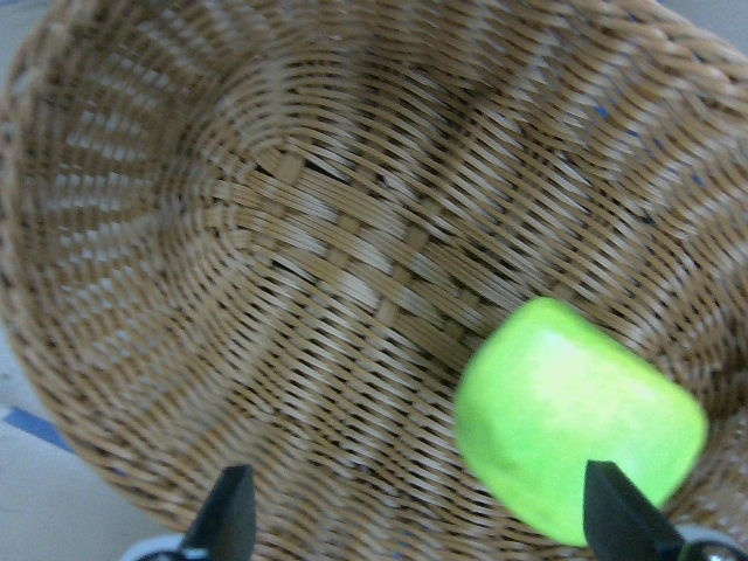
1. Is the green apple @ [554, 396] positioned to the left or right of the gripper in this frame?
Right
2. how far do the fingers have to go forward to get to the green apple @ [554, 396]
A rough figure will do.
25 mm
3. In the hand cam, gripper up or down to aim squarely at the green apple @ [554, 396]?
Up
